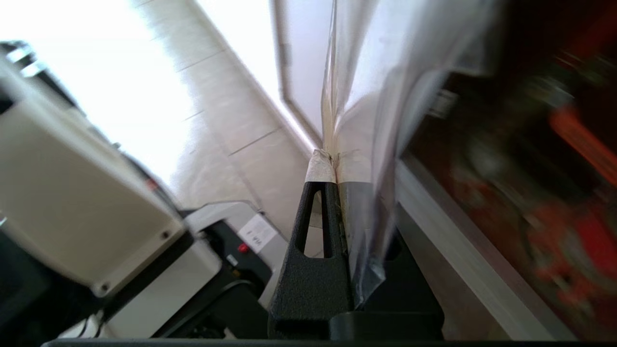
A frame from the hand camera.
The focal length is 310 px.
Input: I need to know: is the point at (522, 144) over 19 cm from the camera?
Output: yes
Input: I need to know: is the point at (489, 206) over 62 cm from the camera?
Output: no
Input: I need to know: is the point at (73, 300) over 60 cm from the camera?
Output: no
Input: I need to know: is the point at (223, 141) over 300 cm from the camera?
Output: no
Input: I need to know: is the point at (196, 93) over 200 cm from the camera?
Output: no
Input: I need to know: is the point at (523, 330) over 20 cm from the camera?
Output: yes
